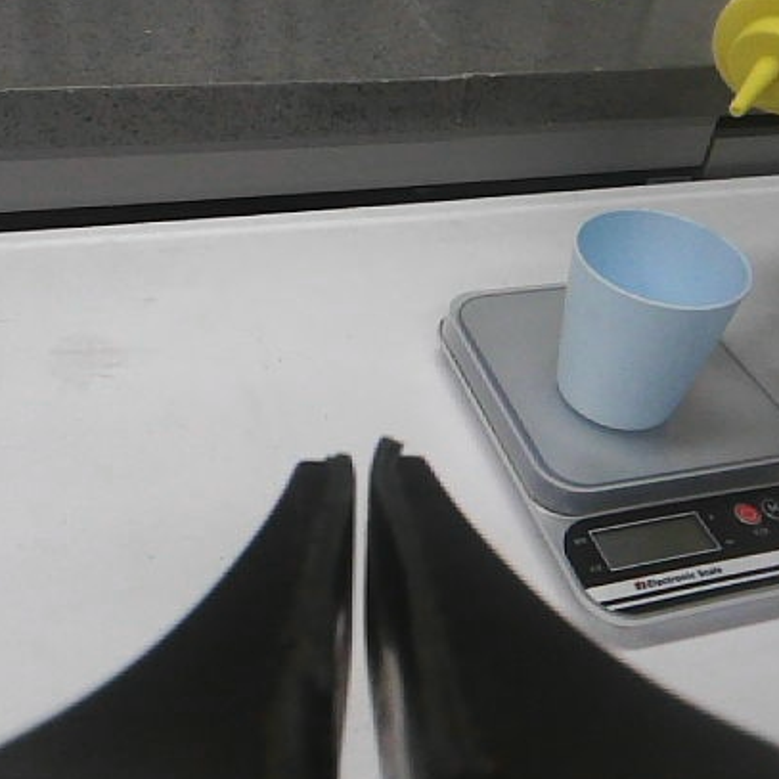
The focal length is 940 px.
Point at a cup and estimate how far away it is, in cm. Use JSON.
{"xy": [623, 349], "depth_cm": 40.2}
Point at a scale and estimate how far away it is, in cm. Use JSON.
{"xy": [699, 511], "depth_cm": 42.3}
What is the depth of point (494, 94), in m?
0.62
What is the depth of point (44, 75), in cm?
55.2
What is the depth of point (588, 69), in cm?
63.5
